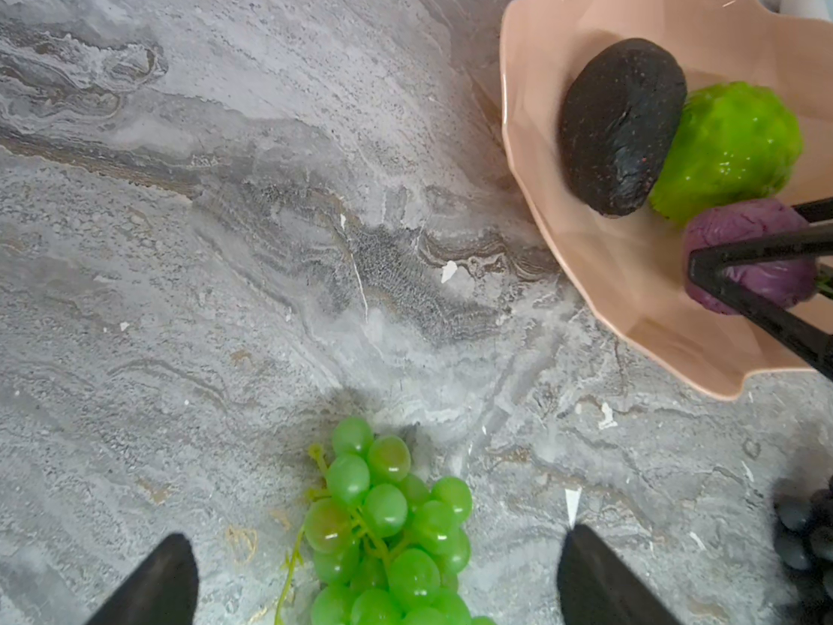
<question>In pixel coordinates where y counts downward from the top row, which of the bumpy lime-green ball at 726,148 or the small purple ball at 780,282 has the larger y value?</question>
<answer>the small purple ball</answer>
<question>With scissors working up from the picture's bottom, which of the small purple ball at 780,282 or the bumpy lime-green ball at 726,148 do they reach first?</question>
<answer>the small purple ball</answer>
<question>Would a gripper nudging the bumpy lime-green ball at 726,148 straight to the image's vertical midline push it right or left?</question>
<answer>left</answer>
